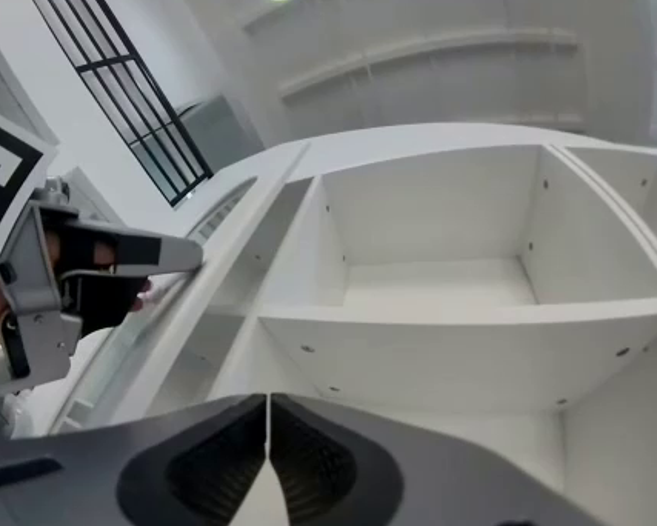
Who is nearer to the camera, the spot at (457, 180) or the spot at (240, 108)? the spot at (457, 180)
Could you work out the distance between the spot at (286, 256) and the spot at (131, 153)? approximately 2.01 m
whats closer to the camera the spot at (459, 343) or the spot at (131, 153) the spot at (459, 343)
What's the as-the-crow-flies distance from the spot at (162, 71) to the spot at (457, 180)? approximately 3.19 m
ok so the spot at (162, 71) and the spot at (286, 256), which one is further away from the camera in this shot the spot at (162, 71)
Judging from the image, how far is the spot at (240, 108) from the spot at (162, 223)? approximately 2.26 m
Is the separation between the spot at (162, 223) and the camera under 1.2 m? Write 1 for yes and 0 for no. 0
